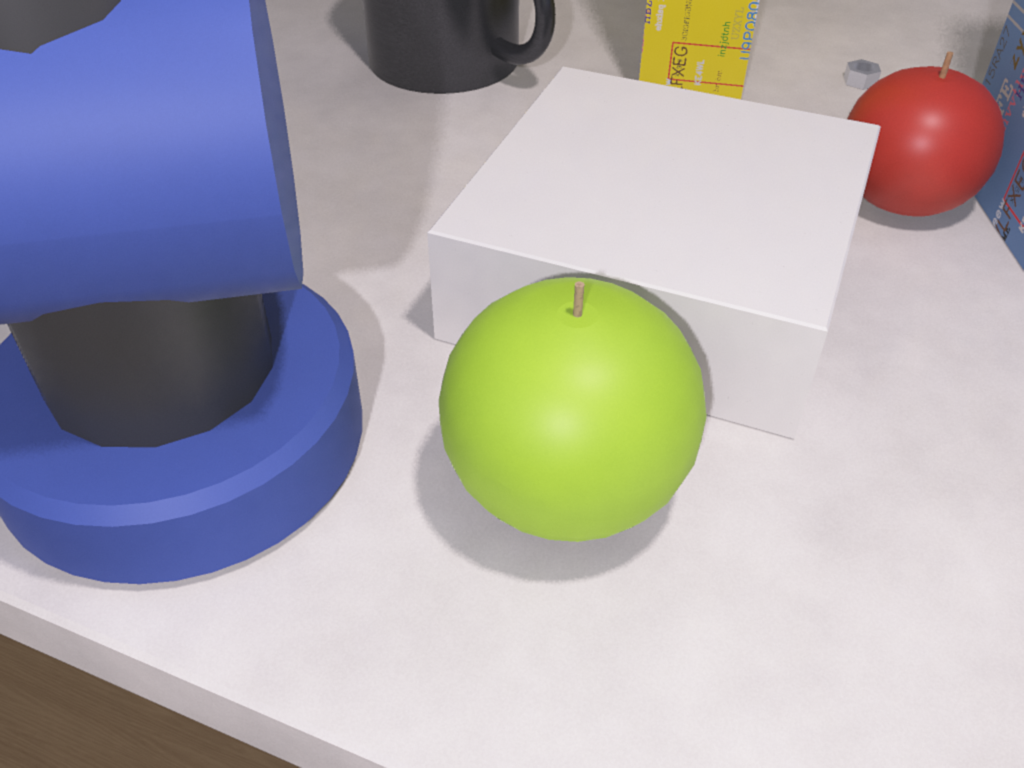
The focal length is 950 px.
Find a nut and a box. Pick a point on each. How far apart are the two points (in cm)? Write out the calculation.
Nut: pixel (861, 74), depth ~ 49.5 cm
Box: pixel (670, 225), depth ~ 32.4 cm
Difference in the image plane ~ 16.7 cm
Depth difference = 49.5 - 32.4 = 17.1 cm
Total distance = sqrt(difference in the image plane**2 + depth difference**2) = sqrt(16.7**2 + 17.1**2) = 23.9 cm
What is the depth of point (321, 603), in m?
0.27
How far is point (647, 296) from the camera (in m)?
0.30
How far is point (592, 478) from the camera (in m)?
0.24
